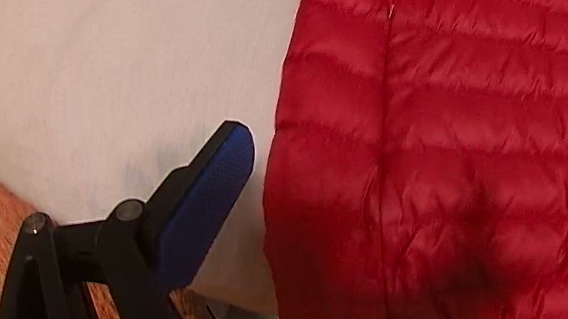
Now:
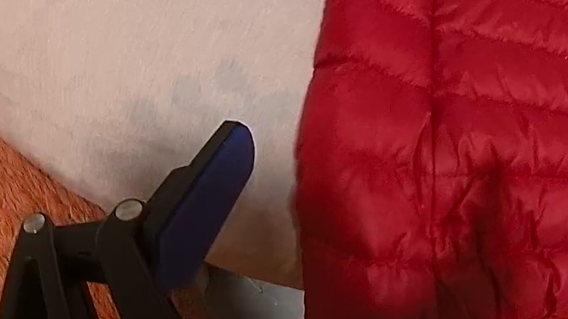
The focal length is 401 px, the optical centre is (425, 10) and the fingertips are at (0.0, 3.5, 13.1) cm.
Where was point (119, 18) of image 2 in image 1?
[108, 94]
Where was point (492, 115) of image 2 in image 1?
[439, 164]
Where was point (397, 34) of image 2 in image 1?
[348, 94]
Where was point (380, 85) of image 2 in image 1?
[330, 145]
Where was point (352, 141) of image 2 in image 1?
[306, 198]
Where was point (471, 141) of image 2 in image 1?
[415, 192]
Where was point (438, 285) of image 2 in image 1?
out of view
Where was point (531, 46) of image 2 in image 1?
[484, 90]
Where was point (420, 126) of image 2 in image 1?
[368, 180]
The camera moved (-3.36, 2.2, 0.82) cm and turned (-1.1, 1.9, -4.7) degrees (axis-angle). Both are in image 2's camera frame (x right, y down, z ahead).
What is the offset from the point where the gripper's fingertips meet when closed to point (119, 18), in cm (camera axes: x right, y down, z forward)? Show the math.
Same point in image 1: (108, 94)
Lens distortion: too large to triangulate
Depth by eye ≈ 13.9 cm
Right of the camera ≈ -13.5 cm
Down from the camera ≈ 0.4 cm
From the fingertips = (right, down, depth) − fingertips = (-13.5, 0.4, 13.9) − (0.0, 3.5, 13.1) = (-13.5, -3.1, 0.8) cm
Would the fingertips close on that exact spot? no
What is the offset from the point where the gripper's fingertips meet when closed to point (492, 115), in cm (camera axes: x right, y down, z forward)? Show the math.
Same point in image 1: (439, 164)
Lens distortion: small
Corrected for the turn = (439, 164) rotated by (1.1, -1.9, 4.7) degrees = (413, 155)
Disparity in x = 413 − 492 = -79 px
Pixels from centre = 413 − 425 = -12 px
Depth = (focal length × move right − pixels from centre × move ahead) ÷ disparity = (401 × (-3.36) − (-12) × 0.82) ÷ (-79) = (-1347.36 − (-9.84)) ÷ (-79) = -1337.52 ÷ (-79) = 16.9 cm
Right of the camera ≈ 2.9 cm
Down from the camera ≈ 4.6 cm
From the fingertips = (right, down, depth) − fingertips = (2.9, 4.6, 16.9) − (0.0, 3.5, 13.1) = (2.9, 1.1, 3.8) cm
Would the fingertips close on that exact spot? no
